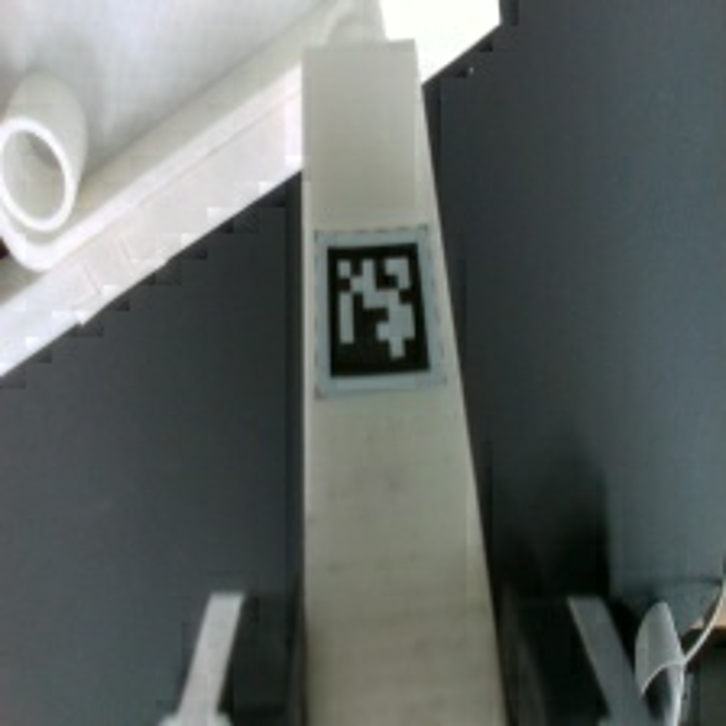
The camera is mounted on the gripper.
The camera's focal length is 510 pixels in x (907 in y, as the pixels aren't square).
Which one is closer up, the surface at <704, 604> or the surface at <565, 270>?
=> The surface at <565, 270>.
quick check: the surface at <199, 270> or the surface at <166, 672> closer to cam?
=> The surface at <199, 270>.
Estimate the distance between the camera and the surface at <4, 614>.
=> 394 millimeters.
